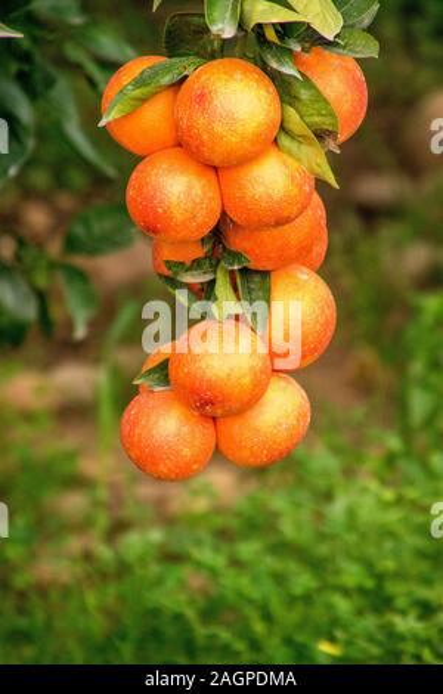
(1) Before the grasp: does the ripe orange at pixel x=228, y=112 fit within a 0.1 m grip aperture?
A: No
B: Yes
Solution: B
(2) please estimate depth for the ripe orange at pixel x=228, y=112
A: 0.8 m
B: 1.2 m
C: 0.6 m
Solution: B
